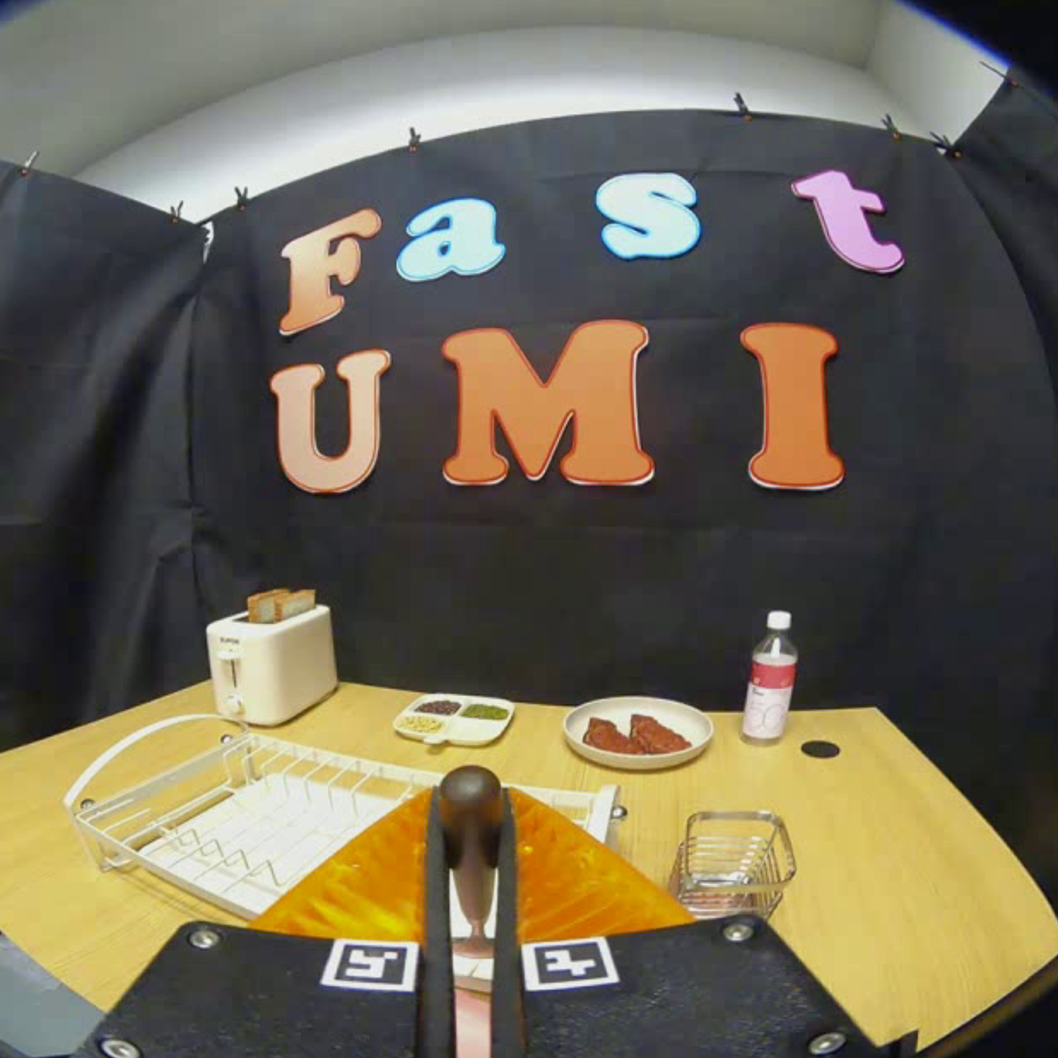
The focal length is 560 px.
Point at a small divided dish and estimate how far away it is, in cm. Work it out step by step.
Pixel: (453, 717)
Edges: (393, 720), (511, 720)
Apparent span = 511 - 393 = 118 px
Physical span ≈ 15.7 cm
Depth = focal length · physical span / apparent span = 560 · 15.7 / 118 = 74.5 cm
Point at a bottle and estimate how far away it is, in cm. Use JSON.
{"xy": [771, 677], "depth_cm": 59.3}
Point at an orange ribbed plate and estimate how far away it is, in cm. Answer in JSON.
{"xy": [581, 891], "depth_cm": 8.8}
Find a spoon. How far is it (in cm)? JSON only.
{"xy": [469, 805], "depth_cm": 11.8}
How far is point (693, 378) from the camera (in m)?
0.768
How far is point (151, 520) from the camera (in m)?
1.036
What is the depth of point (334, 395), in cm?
99.3
